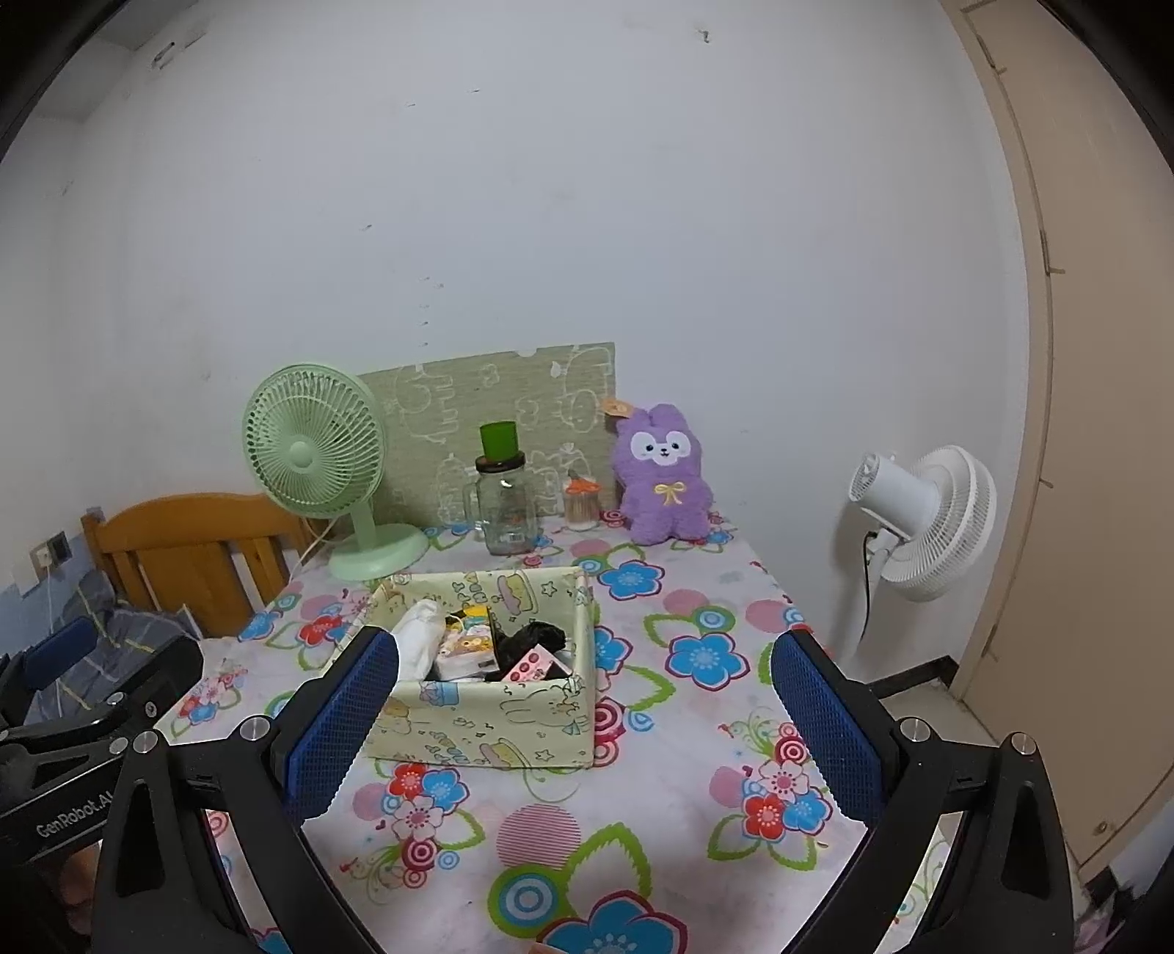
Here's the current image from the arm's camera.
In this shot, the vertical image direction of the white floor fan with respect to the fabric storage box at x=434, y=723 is up.
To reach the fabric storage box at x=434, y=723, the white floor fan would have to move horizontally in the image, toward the left.
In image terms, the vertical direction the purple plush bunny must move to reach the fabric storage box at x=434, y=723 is down.
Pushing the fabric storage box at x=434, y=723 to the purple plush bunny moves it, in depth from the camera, farther
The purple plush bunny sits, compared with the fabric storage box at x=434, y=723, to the right in the photo.
